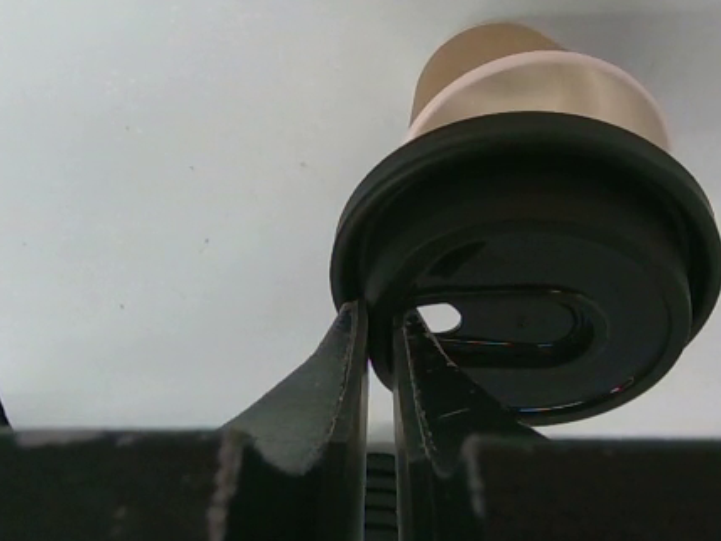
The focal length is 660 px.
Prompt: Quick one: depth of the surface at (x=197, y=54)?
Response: about 27.2 cm

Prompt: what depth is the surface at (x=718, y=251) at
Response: about 13.5 cm

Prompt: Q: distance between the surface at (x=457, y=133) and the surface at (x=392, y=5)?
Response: about 15.5 cm

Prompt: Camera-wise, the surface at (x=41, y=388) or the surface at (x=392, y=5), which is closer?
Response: the surface at (x=392, y=5)

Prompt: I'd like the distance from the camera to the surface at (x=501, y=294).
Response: about 13.6 cm

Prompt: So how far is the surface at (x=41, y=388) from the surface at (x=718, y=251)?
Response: about 36.7 cm

